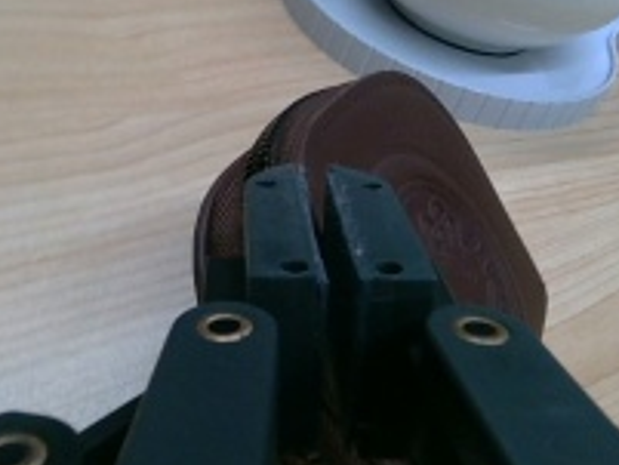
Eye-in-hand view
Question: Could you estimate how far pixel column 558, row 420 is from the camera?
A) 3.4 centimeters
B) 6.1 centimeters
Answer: B

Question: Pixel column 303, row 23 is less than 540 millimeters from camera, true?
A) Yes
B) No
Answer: A

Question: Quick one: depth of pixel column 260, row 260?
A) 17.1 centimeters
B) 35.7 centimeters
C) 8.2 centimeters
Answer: C

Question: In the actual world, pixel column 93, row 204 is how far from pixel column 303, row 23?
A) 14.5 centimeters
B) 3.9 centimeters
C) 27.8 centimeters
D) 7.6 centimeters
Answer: A

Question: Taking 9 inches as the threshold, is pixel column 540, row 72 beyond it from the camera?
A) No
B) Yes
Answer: B

